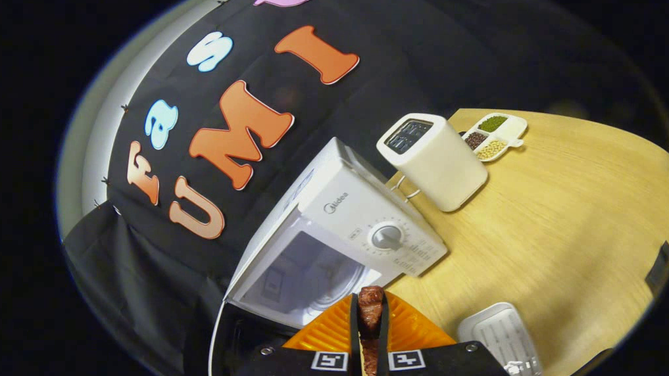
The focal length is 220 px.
- What's the range from the camera to the microwave at column 340, row 237 (meters)? Just the number.
= 0.259
- Measure the straight-line distance from the surface at column 529, row 316 to the surface at column 241, row 321. (Unit: meters) Just the number.
= 0.459
- Is the surface at column 378, row 225 nearer than 0.11 m to the camera or not? (Y/N)
= N
- What is the depth value of the surface at column 241, row 321 (meters)? Just the number.
= 0.304
